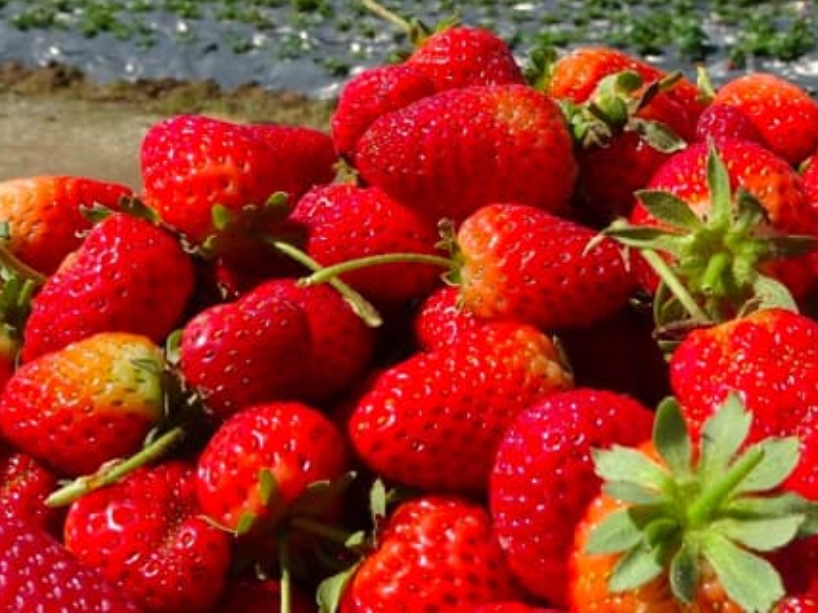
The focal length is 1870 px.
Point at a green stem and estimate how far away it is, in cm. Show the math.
Location: (115, 470)
Edges: (46, 504), (182, 433)
Size in the image = sqrt((182 - 46)^2 + (504 - 433)^2) = 153 px
True size ≈ 2.5 cm
Depth = focal length * true size / size in the image = 1870 * 2.5 / 153 = 30.6 cm
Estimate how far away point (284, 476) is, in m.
0.299
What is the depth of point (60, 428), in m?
0.314
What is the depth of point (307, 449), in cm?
30.3
